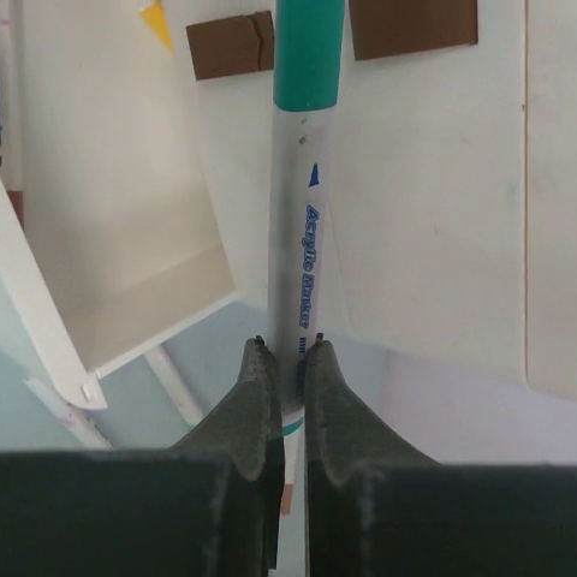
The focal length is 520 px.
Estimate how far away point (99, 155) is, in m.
0.28
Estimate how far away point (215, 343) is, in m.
0.38
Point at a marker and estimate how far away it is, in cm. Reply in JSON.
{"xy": [319, 30], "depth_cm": 9.1}
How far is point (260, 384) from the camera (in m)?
0.10
